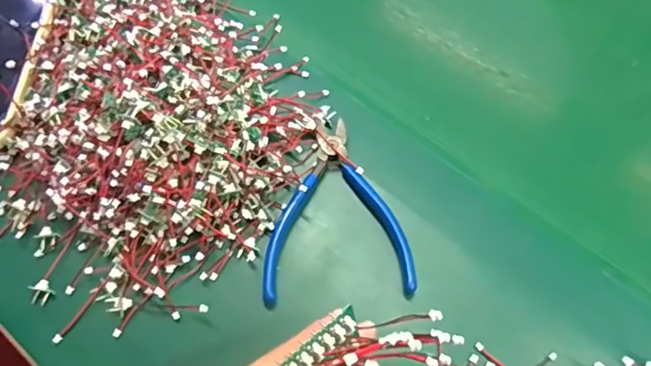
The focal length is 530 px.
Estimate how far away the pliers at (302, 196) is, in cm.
37.9
